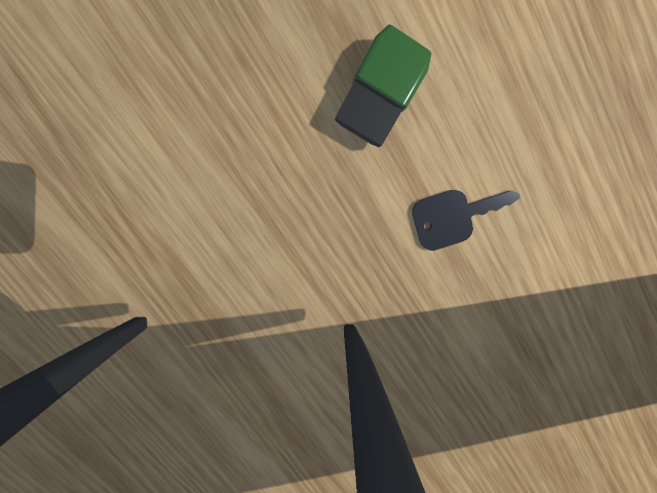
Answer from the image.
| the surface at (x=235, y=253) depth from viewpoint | 6.0 inches |
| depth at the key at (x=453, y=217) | 5.7 inches |
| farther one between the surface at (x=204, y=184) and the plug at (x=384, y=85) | the surface at (x=204, y=184) |
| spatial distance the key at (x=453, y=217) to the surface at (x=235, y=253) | 4.2 inches |
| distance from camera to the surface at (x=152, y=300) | 6.2 inches |
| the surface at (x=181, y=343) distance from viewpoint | 6.4 inches |
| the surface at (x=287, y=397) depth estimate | 6.8 inches |
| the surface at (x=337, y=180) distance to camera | 5.6 inches |
